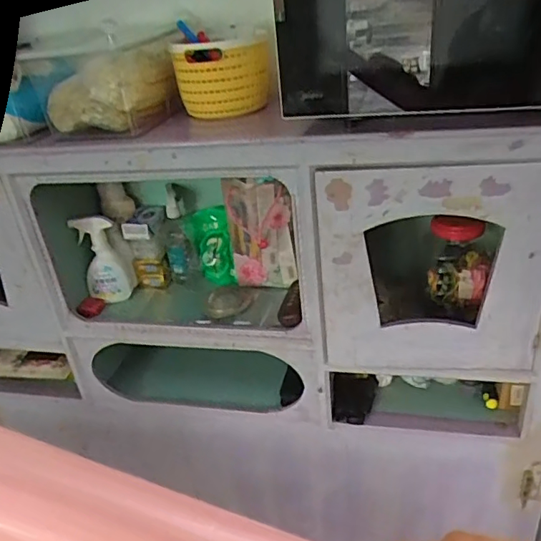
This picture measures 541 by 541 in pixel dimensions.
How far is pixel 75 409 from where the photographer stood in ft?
3.982

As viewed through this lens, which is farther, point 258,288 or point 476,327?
point 258,288

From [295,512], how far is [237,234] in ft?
2.138

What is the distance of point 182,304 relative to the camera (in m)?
1.176

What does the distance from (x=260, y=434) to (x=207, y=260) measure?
0.390 metres

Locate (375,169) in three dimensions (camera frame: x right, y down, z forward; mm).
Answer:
(155, -149, 786)

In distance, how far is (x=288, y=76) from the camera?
2.247 feet

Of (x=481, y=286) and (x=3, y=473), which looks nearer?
(x=3, y=473)

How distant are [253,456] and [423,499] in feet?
1.213

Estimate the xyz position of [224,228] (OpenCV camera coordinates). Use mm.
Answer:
(-99, -89, 1139)

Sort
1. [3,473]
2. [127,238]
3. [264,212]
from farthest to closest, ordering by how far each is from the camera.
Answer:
1. [127,238]
2. [264,212]
3. [3,473]

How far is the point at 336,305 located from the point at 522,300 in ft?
0.978

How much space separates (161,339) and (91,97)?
0.473 metres

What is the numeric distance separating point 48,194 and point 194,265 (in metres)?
0.327

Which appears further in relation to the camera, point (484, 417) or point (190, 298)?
point (190, 298)

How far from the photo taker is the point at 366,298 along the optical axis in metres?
0.902

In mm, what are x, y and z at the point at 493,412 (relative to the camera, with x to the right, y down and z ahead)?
(440, 280, 1051)

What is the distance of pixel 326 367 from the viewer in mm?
1001

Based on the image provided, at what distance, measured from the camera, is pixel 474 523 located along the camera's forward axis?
1.113 m

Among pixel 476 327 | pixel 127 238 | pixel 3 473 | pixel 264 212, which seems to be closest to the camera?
pixel 3 473

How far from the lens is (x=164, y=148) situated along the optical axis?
2.726 ft

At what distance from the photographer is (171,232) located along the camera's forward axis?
3.735 feet

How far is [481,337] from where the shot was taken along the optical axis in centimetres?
90.3
